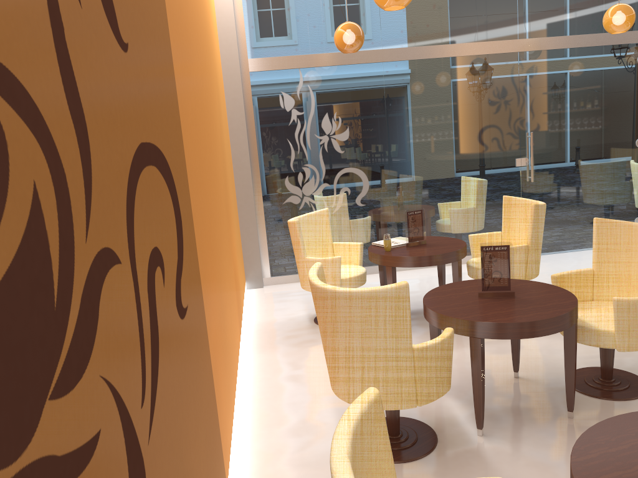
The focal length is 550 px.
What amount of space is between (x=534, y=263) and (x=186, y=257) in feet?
11.6

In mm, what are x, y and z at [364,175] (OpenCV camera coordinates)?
(546, -762, 6590)

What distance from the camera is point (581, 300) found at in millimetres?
3752

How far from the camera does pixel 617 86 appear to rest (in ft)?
22.1

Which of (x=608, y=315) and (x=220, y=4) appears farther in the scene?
(x=220, y=4)

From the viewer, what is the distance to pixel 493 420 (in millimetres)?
3224

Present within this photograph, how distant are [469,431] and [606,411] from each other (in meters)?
0.83

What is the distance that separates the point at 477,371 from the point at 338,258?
2002 mm

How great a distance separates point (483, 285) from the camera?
3.30 m

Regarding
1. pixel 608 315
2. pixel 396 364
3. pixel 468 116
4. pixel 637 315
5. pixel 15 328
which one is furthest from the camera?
pixel 468 116

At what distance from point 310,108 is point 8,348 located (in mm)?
5979

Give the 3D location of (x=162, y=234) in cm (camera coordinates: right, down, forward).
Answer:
(-47, -1, 167)

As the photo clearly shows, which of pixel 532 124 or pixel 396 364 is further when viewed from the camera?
pixel 532 124

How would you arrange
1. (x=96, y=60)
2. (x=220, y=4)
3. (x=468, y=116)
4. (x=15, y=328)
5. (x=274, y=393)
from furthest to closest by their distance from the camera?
1. (x=468, y=116)
2. (x=220, y=4)
3. (x=274, y=393)
4. (x=96, y=60)
5. (x=15, y=328)

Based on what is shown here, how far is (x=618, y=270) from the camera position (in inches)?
144

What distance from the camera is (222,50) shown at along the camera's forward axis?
20.0 ft

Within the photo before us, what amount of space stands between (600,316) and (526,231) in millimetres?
1736

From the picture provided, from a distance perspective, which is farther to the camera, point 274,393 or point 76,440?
point 274,393

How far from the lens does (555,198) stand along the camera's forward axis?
6900 mm

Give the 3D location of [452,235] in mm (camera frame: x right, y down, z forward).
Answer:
(1654, -42, 6838)

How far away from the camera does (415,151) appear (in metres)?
6.61

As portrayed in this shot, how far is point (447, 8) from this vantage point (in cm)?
636

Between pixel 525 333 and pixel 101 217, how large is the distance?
240cm
